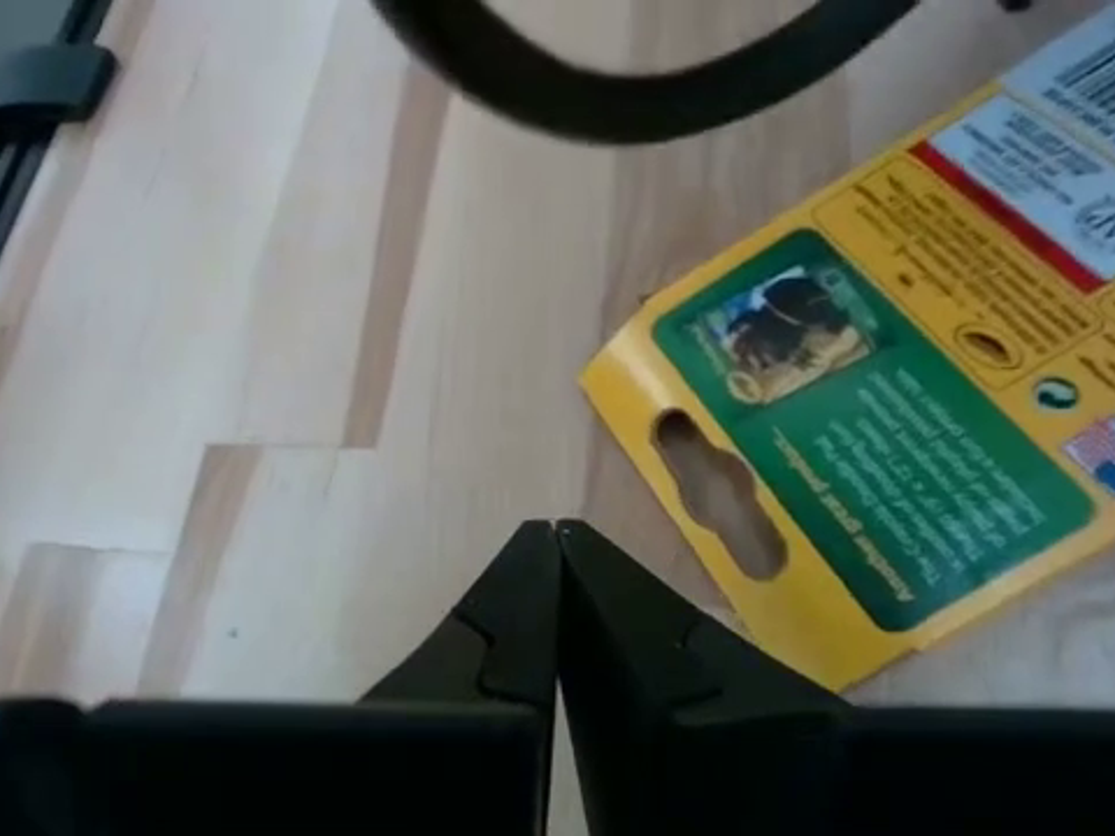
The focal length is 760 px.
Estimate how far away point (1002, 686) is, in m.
0.104
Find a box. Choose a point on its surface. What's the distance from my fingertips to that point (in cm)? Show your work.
Where the fingertips would meet: at (556, 551), depth ≈ 10.9 cm
Box: at (907, 398), depth ≈ 11.6 cm
Forward = object depth - fingertip depth = 11.6 - 10.9 = 0.7 cm
Right of the fingertips ≈ 5.5 cm
Down from the fingertips ≈ -2.2 cm
Straight-line distance = √(forward² + right² + down²) = √(0.7² + 5.5² + (-2.2)²) = 6.0 cm
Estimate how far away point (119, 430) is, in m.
0.181
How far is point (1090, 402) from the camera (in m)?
0.107
